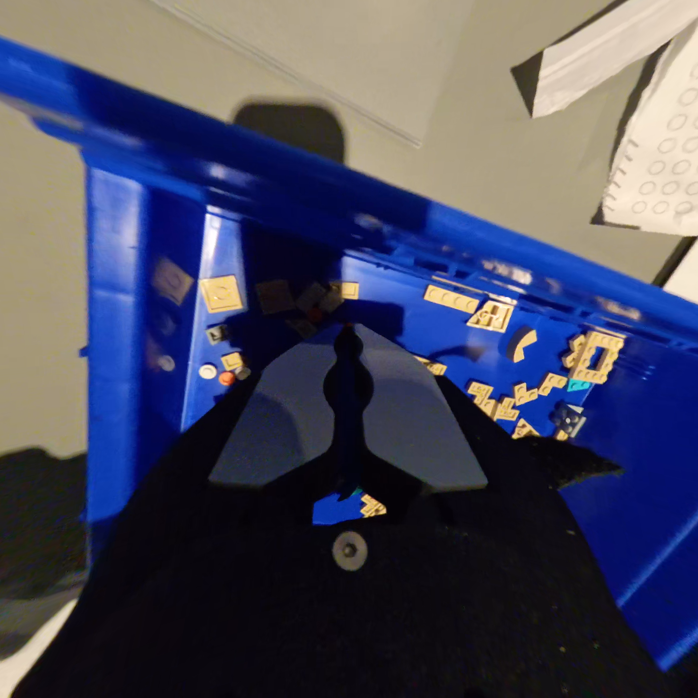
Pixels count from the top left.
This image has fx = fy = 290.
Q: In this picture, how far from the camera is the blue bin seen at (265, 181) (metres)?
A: 0.05 metres.
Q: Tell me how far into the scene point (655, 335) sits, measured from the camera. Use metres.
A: 0.11 metres.
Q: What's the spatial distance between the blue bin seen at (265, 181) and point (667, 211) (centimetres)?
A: 21 centimetres.
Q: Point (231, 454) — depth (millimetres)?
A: 69 millimetres.
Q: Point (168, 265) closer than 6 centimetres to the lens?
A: No.
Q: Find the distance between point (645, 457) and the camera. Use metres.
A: 0.18 metres.
